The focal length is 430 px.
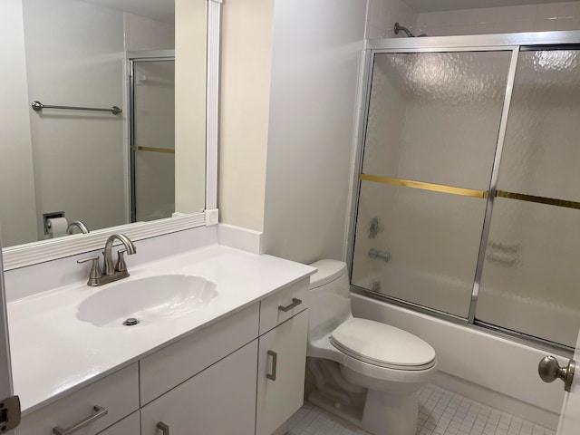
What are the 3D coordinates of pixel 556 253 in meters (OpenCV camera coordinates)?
(1.48, 0.20, 2.37)

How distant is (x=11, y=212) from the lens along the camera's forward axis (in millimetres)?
1293

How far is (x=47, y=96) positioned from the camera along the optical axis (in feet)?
4.44

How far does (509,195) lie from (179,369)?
6.08 feet

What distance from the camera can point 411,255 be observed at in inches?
101

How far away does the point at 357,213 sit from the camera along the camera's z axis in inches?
102

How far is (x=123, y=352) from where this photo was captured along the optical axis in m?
1.04

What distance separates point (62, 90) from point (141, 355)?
91 cm

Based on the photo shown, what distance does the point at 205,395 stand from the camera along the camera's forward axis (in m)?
1.30

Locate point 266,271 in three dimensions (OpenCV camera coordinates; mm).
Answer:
(-91, 213, 1689)

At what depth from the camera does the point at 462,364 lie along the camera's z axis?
230cm

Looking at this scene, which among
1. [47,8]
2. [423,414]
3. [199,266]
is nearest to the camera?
[47,8]

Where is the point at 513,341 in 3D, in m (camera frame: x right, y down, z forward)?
(1.13, 0.63, 2.17)

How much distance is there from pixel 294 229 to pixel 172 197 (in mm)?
599

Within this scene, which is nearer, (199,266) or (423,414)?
(199,266)

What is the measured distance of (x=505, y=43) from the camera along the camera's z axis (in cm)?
205

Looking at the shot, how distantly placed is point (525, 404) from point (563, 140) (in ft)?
4.73

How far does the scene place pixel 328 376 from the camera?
2.21m

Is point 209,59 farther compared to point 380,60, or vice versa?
point 380,60

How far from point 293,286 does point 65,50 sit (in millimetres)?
1127

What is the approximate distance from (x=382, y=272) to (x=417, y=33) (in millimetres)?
1660

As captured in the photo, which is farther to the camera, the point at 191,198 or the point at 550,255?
the point at 550,255

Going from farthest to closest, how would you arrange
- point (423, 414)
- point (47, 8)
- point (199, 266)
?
point (423, 414), point (199, 266), point (47, 8)
